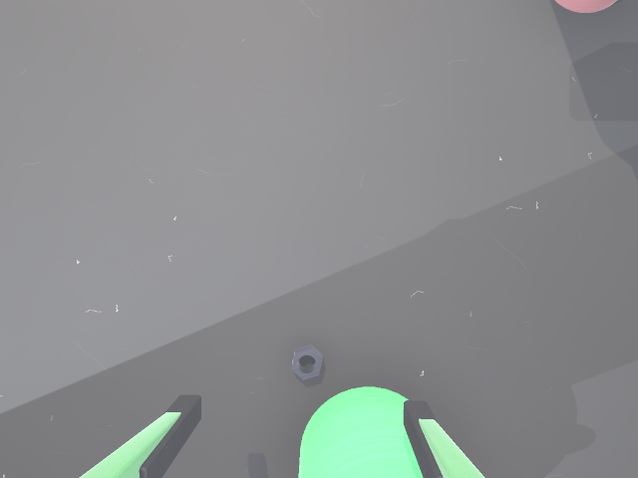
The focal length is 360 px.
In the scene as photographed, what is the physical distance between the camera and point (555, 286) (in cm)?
20.9

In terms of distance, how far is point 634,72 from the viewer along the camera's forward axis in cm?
20.7

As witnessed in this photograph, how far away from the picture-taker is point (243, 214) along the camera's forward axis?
0.20 metres

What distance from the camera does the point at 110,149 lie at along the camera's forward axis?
20.3cm

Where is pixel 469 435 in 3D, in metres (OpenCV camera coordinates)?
(0.089, 0.117, 0.210)

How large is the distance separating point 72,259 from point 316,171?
149mm

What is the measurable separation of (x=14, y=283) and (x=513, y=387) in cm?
29.7

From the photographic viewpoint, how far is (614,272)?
0.21 metres

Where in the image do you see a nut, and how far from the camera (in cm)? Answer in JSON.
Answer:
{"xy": [307, 370], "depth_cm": 20.3}

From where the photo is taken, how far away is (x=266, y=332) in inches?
8.15

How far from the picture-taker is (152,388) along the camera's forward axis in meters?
0.21

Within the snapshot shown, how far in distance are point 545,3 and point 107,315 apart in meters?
0.31

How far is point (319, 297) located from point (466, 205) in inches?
3.97

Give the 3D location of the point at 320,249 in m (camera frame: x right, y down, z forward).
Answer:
(0.001, 0.006, 0.206)

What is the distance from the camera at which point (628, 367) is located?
0.21 meters
